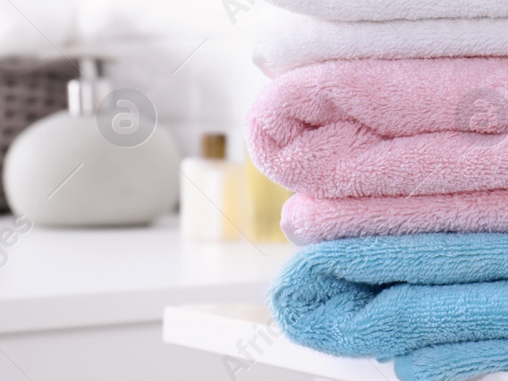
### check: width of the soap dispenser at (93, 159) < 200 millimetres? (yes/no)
yes

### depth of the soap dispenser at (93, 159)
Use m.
~1.565 metres

